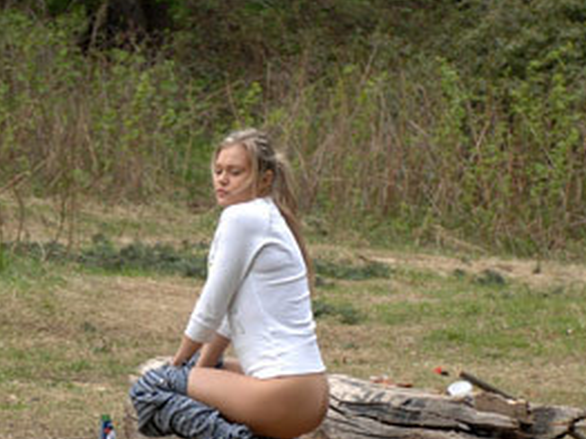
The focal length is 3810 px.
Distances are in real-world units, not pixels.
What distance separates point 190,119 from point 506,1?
5.29 metres

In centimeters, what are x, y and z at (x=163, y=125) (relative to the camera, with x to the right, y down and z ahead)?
(-143, -103, 4202)

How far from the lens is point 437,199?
3811 cm

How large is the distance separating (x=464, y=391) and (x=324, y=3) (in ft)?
144

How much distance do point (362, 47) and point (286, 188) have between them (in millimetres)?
36671

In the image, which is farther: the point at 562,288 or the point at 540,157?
the point at 540,157

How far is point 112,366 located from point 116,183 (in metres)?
14.0

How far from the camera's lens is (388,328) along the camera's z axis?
94.1 feet

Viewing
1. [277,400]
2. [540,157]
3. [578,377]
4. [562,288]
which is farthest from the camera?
[540,157]

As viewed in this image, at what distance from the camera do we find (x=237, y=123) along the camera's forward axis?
42674 millimetres

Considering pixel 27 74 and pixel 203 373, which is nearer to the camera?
pixel 203 373

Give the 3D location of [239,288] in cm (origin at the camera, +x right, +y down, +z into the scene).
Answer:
(-22, 28, 1544)

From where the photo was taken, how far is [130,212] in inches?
1496

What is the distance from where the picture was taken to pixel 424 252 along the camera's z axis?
36.4 m

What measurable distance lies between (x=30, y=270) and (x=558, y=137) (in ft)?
29.6

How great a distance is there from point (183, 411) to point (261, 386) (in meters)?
0.69

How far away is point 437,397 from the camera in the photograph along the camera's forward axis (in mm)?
16305

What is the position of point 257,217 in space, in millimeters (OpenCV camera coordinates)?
(-143, -9, 15251)

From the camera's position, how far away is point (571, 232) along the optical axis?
37.8 meters

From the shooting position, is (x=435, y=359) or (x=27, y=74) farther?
(x=27, y=74)

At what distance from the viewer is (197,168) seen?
42.0 metres

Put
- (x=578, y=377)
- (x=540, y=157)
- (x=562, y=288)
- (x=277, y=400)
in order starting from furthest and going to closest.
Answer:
1. (x=540, y=157)
2. (x=562, y=288)
3. (x=578, y=377)
4. (x=277, y=400)

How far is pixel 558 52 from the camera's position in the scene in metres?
42.8
